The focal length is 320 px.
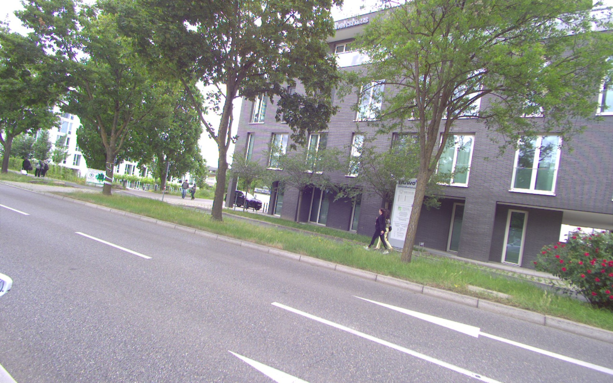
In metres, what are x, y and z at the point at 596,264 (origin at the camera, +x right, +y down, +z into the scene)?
(5.58, 1.19, 6.10)

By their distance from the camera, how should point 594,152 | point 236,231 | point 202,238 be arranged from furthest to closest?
point 594,152 → point 236,231 → point 202,238

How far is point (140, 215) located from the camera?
11.6m

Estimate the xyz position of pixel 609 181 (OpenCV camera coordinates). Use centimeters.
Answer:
(1232, -74, 1289)

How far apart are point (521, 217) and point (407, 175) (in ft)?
36.1

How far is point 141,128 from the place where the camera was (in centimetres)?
1849

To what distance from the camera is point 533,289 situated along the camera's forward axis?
7.65 metres

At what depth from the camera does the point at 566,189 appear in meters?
13.7

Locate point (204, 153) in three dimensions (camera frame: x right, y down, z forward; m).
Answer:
(-13.01, -5.72, 39.75)

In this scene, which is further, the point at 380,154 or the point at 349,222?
the point at 349,222

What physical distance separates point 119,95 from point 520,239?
72.3 ft

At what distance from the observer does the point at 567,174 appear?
13699 millimetres

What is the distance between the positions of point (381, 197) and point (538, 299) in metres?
10.9

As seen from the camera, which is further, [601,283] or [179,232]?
[179,232]

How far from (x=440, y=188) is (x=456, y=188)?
9.73 feet

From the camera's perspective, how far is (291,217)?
2227cm

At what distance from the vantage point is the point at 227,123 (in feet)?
41.3

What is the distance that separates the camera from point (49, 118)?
27434 mm

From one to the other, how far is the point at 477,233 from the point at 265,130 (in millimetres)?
16336

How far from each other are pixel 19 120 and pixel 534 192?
36.0 meters

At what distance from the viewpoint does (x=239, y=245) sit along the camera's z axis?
8990 millimetres

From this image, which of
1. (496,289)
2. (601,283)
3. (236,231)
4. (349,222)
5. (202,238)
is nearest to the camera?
(601,283)

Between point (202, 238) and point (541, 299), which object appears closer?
point (541, 299)
